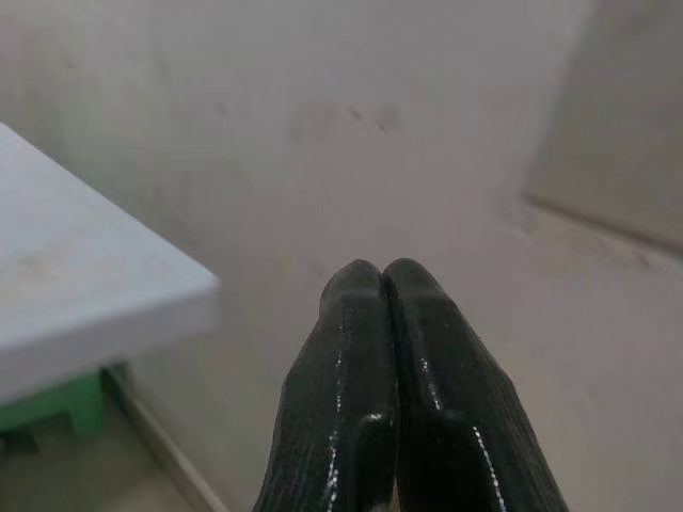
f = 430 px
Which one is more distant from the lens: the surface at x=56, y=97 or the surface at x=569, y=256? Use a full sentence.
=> Between the surface at x=56, y=97 and the surface at x=569, y=256, the greater distance from the camera belongs to the surface at x=56, y=97.
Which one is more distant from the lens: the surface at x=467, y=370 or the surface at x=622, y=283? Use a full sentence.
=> Between the surface at x=467, y=370 and the surface at x=622, y=283, the greater distance from the camera belongs to the surface at x=622, y=283.
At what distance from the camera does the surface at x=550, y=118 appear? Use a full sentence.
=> From the lens, the surface at x=550, y=118 is about 31.9 centimeters away.
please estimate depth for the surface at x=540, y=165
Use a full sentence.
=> From the viewpoint of this photo, the surface at x=540, y=165 is 32.9 centimeters away.
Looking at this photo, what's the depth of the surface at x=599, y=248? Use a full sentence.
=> Relative to the camera, the surface at x=599, y=248 sits at a depth of 31.3 centimeters.
